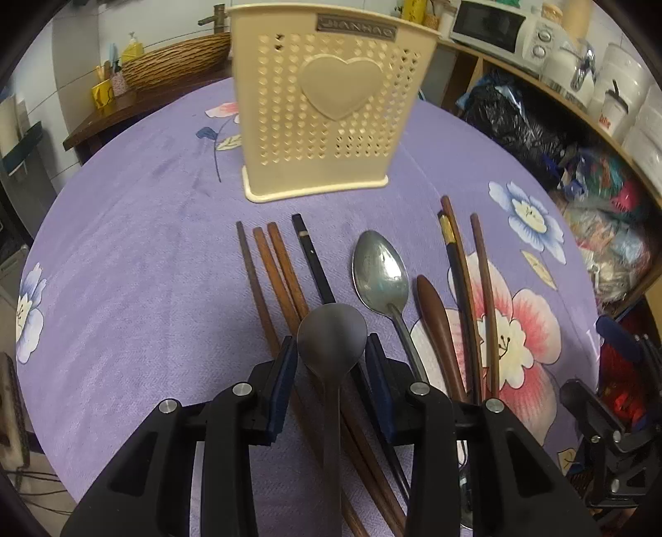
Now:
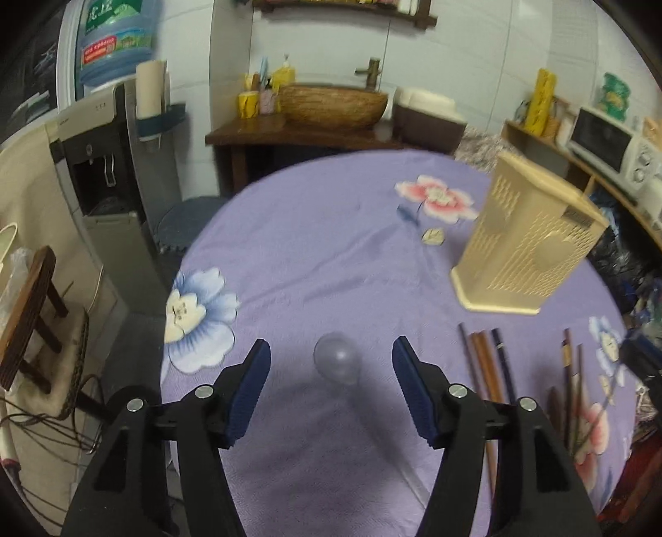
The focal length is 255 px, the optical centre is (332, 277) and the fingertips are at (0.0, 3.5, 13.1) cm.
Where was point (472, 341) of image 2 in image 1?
[255, 238]
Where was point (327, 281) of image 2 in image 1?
[100, 230]
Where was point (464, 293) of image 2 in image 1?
[250, 185]
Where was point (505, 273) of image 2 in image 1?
[275, 135]
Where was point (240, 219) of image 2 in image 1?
[60, 208]
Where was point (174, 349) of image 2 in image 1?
[18, 346]
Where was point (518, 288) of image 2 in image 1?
[319, 152]
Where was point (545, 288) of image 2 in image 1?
[373, 143]
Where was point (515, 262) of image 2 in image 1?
[277, 116]
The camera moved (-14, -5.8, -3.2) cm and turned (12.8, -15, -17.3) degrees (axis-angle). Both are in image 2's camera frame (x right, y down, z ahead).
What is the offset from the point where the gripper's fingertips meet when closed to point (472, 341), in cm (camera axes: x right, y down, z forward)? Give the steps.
Match in image 1: (255, 238)
Lens distortion: too large to triangulate
Depth by eye ≈ 21.4 cm
Right of the camera ≈ 13.6 cm
Down from the camera ≈ 6.2 cm
Offset = (right, down, depth) - fingertips = (13.6, 6.2, 21.4) - (0.0, 3.5, 13.1) = (13.6, 2.7, 8.3) cm
Between the fingers? no
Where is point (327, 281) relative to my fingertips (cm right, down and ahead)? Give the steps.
Match in image 1: (100, 230)
Lens distortion: too large to triangulate
Depth by eye ≈ 25.0 cm
Right of the camera = (x - centre x) · depth / focal length = (327 - 332) · 25.0 / 255 = -0.5 cm
Down from the camera = (y - centre y) · depth / focal length = (281 - 277) · 25.0 / 255 = 0.4 cm
Offset = (right, down, depth) - fingertips = (-0.5, 0.4, 25.0) - (0.0, 3.5, 13.1) = (-0.5, -3.1, 11.9) cm
Between the fingers? no
